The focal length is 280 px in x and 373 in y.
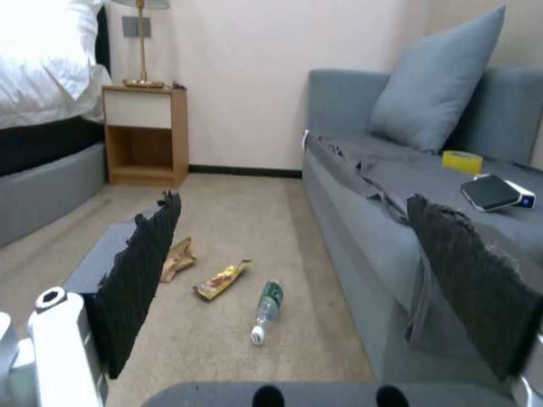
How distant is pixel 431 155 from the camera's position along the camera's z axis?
111.3 cm

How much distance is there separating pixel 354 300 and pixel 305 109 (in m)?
1.345

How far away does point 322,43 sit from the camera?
1.848 metres

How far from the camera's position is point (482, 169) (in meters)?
0.962

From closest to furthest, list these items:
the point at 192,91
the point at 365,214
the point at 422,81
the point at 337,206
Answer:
the point at 365,214 < the point at 337,206 < the point at 422,81 < the point at 192,91

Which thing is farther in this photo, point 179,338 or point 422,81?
point 422,81

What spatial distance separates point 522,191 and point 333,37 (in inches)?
56.99

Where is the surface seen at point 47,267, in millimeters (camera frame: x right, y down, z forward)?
(-772, 158, 936)

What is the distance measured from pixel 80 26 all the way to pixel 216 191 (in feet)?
3.489

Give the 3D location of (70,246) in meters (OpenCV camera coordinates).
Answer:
(-0.778, 0.119, 1.055)

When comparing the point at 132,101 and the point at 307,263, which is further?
the point at 132,101

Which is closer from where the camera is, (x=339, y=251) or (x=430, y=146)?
(x=339, y=251)

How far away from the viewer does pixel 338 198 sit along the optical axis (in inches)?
35.77

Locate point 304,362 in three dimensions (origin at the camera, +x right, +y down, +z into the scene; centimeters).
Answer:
(8.0, 29.4, 68.5)

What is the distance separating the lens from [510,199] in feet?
2.005

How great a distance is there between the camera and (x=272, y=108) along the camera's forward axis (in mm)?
1933

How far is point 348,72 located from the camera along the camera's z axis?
1765 mm

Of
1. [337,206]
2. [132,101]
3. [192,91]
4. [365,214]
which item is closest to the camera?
[365,214]

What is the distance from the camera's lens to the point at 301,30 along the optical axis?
1.829 meters

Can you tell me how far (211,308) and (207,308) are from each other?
0.038 feet

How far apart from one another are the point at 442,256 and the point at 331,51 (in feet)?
6.423

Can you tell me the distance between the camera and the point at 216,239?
3.875 feet

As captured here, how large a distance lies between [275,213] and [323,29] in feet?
3.409
